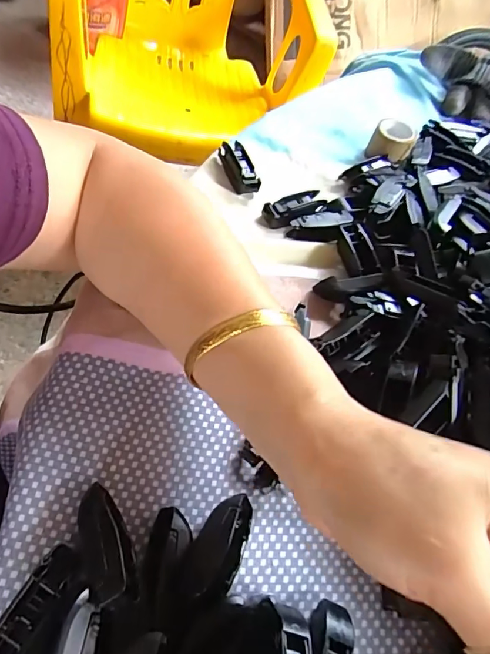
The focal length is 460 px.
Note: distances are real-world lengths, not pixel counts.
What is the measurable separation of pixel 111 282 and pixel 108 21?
5.684 ft

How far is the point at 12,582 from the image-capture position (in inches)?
7.54

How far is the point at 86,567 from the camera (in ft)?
0.624

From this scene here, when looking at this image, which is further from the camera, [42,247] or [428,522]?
[42,247]

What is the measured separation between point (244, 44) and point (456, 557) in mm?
2407

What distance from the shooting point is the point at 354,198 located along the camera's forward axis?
1.211 ft

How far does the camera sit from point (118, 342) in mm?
258

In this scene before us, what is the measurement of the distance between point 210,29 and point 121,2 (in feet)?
2.083

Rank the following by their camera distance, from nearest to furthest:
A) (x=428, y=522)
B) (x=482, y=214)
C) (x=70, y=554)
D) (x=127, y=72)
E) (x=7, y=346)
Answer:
1. (x=428, y=522)
2. (x=70, y=554)
3. (x=482, y=214)
4. (x=7, y=346)
5. (x=127, y=72)

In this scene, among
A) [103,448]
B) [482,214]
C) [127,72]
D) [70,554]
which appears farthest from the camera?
[127,72]

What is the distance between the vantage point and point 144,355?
0.846 feet

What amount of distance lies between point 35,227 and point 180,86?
3.688 ft

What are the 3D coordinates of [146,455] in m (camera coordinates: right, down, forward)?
(-0.053, 0.068, 0.234)

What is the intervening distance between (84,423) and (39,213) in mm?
110

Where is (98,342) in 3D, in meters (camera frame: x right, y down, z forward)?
(-0.086, 0.009, 0.255)

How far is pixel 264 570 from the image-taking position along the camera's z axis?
0.744 feet

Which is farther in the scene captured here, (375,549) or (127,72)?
(127,72)

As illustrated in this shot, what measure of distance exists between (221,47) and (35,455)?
1269 millimetres

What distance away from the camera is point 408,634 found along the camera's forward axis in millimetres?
236

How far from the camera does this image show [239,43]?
7.008 feet

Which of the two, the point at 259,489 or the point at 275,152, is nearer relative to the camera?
the point at 259,489

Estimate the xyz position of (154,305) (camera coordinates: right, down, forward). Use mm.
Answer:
(-46, -11, 225)

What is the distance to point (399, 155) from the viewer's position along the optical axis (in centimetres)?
40.6
